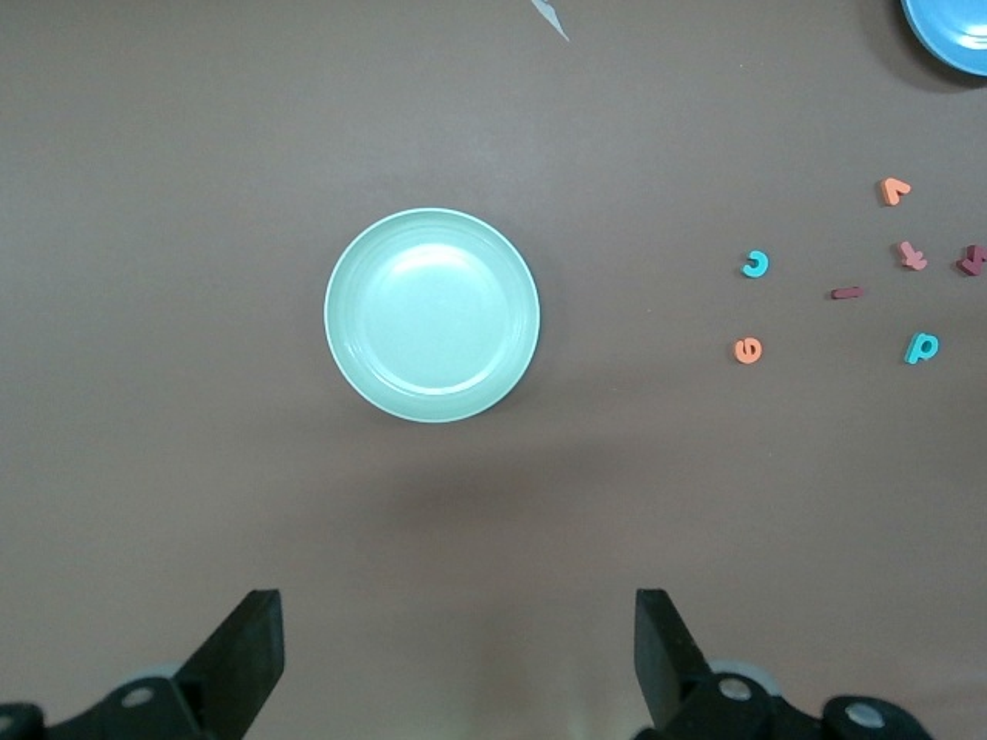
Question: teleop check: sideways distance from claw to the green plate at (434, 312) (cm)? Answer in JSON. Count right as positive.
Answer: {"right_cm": -5.1}

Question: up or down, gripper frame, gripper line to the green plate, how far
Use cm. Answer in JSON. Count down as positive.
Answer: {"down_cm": -8.8}

